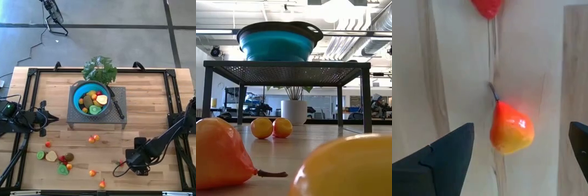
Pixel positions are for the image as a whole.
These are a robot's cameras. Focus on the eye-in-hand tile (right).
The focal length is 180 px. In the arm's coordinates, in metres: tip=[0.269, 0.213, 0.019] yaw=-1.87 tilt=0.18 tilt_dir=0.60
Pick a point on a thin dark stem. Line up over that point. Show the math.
Thin dark stem: pixel (494, 92)
Going straight down, the gripper lands at: (525, 126)
Gap right in the image ≈ -0.024 m
Gap up in the image ≈ 0.018 m
Image right, in the arm's axes = (cos(yaw), sin(yaw)) = (cos(-1.87), sin(-1.87)) = (-0.295, -0.956)
Image up, in the arm's axes = (-sin(yaw), cos(yaw)) = (0.956, -0.295)
Move = gap right × image right + gap up × image up = -0.024 × (-0.295, -0.956) + 0.018 × (0.956, -0.295) = (0.024, 0.018) m
Goal = tip + move = (0.269, 0.213) + (0.024, 0.018) = (0.293, 0.231) m
Distance to move = √(0.024² + 0.018²) = 0.030 m
Lined up already (within 0.02 m)? 0.030 ≥ 0.02, so no
